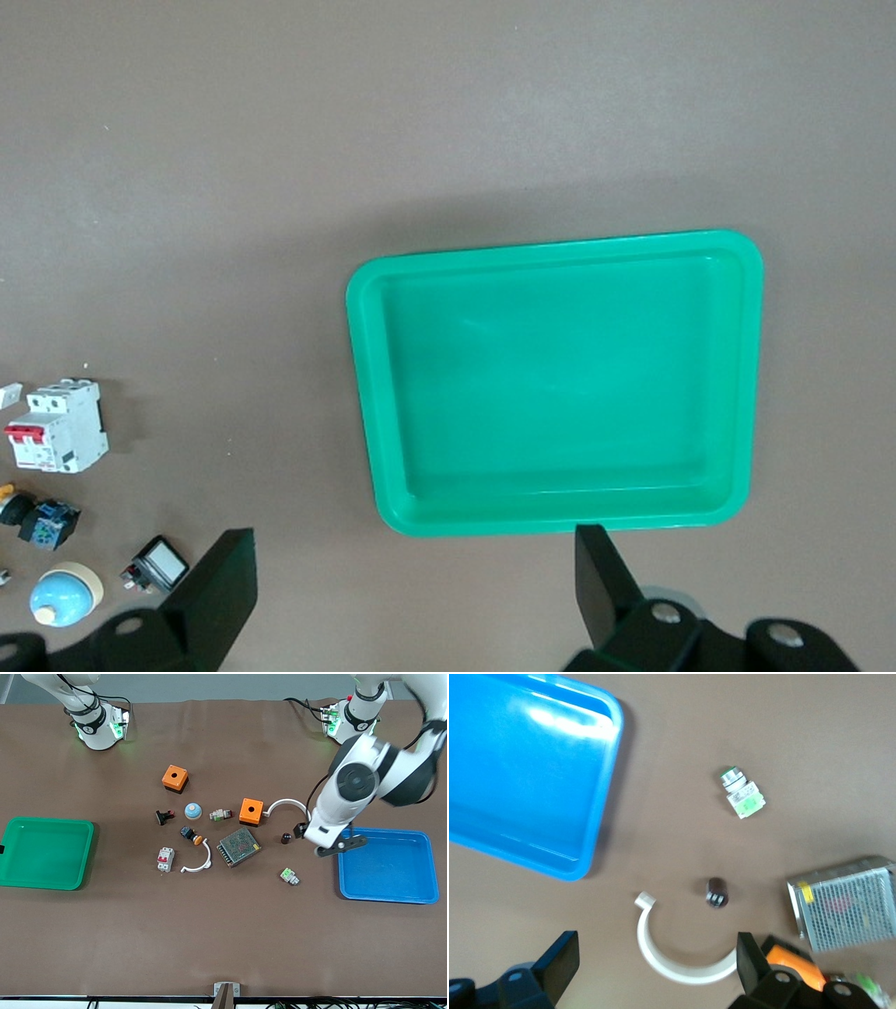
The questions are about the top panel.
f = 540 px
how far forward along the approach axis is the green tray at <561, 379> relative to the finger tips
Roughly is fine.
13 inches
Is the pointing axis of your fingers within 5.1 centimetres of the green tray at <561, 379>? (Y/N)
N
